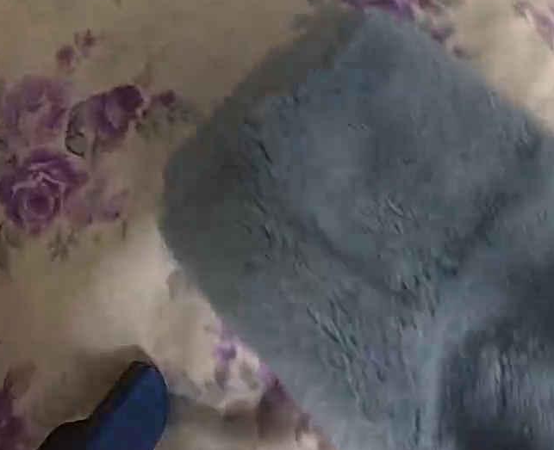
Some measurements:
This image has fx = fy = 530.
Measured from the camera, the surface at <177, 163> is 11.2 centimeters away.
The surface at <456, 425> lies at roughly 10.3 centimeters from the camera.
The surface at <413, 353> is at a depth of 10.3 centimeters.
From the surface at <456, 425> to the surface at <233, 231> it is 6.2 centimeters.
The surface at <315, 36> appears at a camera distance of 11.8 centimeters.
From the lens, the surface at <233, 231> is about 10.6 centimeters away.
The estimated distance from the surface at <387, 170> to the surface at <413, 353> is 3.9 centimeters.
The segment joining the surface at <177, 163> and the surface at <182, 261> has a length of 2.1 centimeters.
